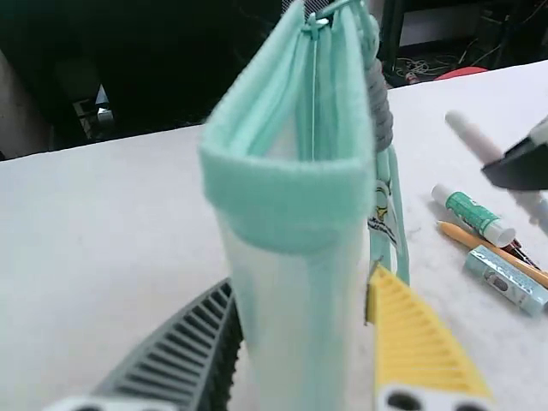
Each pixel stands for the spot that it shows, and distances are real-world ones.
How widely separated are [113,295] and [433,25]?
2.596m

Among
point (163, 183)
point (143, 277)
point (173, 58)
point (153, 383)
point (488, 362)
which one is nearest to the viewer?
point (153, 383)

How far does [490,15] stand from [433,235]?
2344 mm

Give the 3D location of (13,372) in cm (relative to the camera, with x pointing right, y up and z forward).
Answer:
(-18.2, -11.6, 26.9)

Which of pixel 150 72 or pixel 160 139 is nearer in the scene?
pixel 160 139

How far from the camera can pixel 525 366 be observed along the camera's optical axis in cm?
25.4

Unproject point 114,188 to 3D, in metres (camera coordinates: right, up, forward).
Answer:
(-0.175, 0.019, 0.427)

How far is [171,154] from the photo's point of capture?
0.471 metres

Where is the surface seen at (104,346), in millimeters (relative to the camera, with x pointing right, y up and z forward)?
(-124, -103, 284)

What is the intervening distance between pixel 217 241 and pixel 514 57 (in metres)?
2.297

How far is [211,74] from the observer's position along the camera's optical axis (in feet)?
2.391

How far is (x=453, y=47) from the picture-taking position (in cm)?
243.5

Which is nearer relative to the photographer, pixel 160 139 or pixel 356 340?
pixel 356 340

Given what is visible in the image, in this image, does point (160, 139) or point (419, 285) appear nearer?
point (419, 285)

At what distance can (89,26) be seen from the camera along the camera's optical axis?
62.7 centimetres

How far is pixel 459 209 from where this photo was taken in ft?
1.154

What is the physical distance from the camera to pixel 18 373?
268mm

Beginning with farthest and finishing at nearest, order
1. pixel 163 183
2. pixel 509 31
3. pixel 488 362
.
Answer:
pixel 509 31, pixel 163 183, pixel 488 362

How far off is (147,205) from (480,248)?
0.314 m

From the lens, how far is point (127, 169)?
0.453 m

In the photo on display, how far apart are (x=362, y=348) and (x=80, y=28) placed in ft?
2.132

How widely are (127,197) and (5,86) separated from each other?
1006mm

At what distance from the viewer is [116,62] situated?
68.0cm
